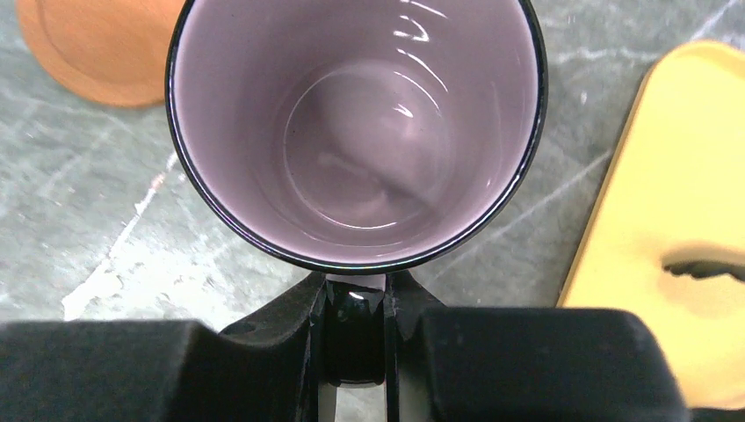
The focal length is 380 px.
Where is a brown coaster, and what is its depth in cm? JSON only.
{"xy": [97, 40], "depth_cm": 17.7}
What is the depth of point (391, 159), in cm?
15.6
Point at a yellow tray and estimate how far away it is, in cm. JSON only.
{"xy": [669, 213], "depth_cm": 21.2}
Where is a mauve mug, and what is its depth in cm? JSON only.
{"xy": [355, 107], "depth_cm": 14.9}
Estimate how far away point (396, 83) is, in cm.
14.4
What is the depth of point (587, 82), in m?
0.208
